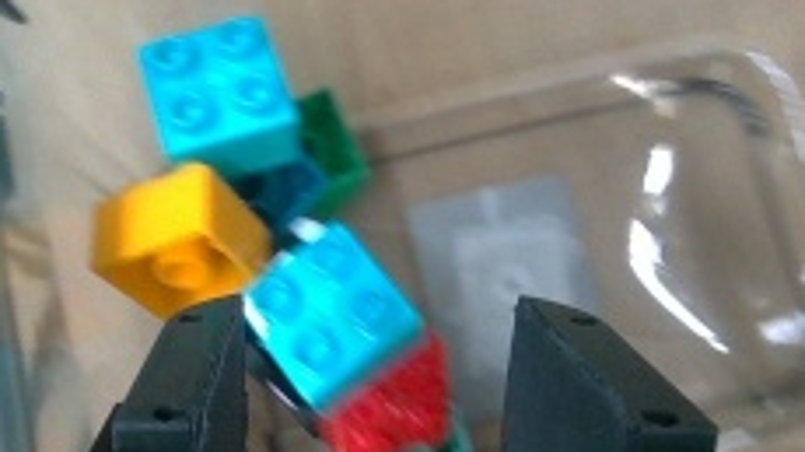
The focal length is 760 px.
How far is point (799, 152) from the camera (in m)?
0.235
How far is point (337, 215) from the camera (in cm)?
24.7
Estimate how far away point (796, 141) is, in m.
0.235
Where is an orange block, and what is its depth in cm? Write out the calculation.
Pixel: (183, 243)
Edge pixels: (98, 273), (251, 212)
Size in pixels = sqrt((251 - 98)**2 + (273 - 212)**2) = 165 px
Actual size ~ 3.9 cm
Distance from the camera = focal length * actual size / size in pixels = 760 * 3.9 / 165 = 18.0 cm
